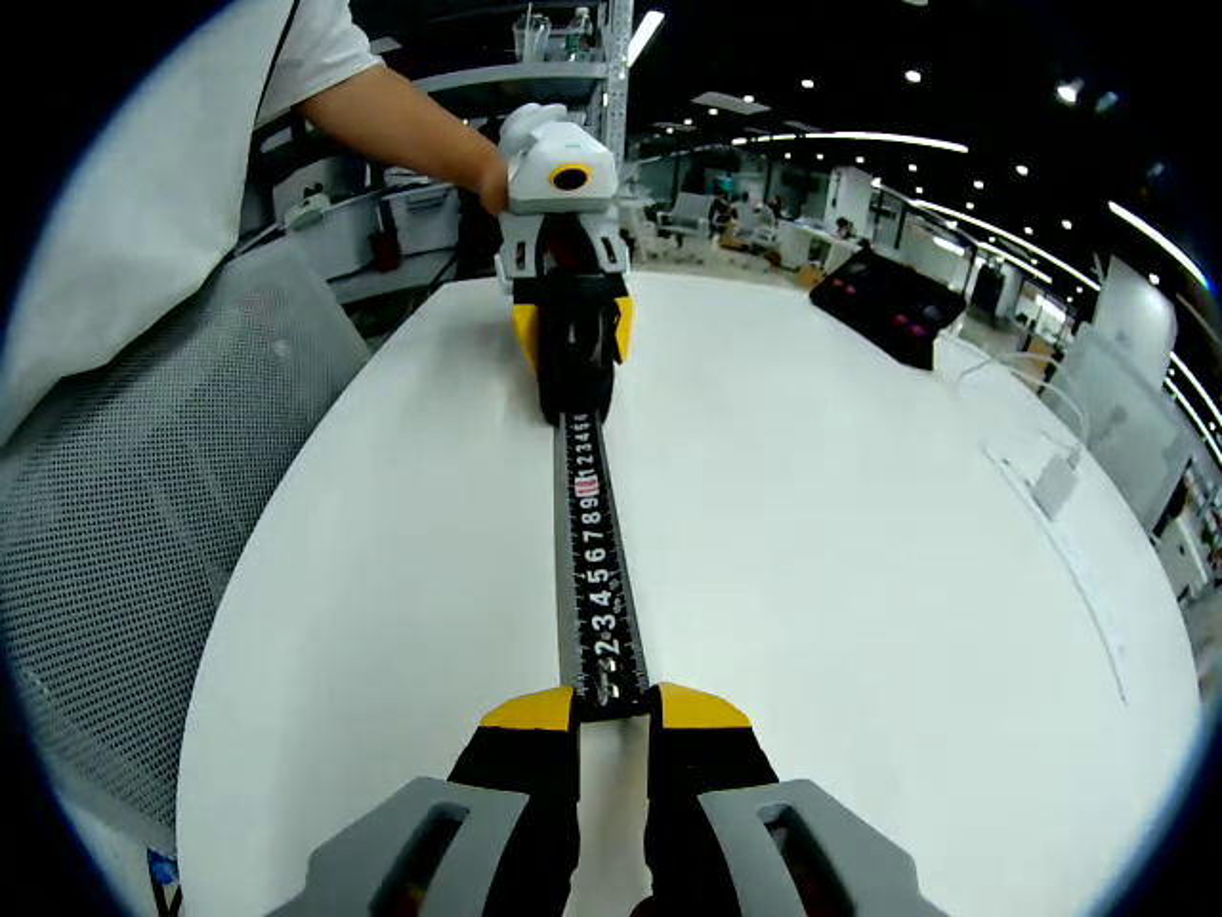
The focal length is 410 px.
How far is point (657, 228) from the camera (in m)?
4.129
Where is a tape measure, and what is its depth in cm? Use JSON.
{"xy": [604, 663], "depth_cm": 11.8}
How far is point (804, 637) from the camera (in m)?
0.144
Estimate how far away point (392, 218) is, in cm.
94.1
